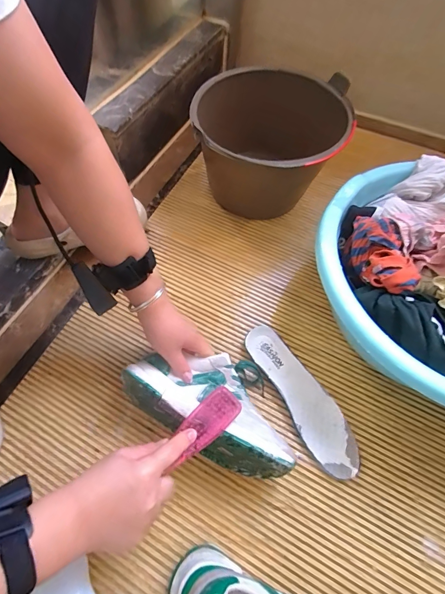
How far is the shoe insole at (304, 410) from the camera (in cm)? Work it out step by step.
Edges: (259, 326), (354, 477)
Physical size ≈ 26.9 cm
Apparent size = sqrt((354 - 259)^2 + (477 - 326)^2) = 178 px
Focal length ≈ 330 px
Distance from the camera = focal length * physical size / apparent size = 330 * 26.9 / 178 = 49.9 cm
